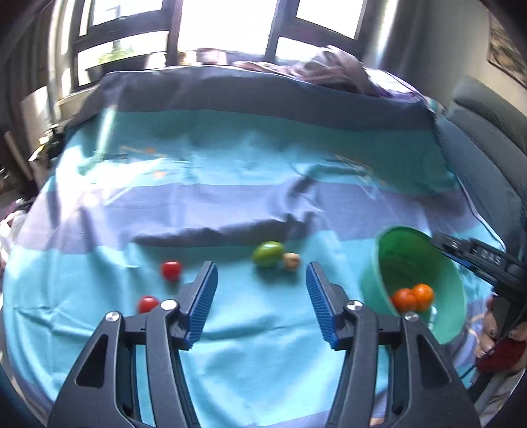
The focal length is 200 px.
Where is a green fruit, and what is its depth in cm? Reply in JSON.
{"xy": [267, 254], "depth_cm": 26.8}
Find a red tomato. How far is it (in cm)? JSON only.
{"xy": [149, 302], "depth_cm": 18.8}
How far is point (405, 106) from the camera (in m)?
0.467
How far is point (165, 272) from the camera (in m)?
0.229
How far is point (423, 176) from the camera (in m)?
0.537
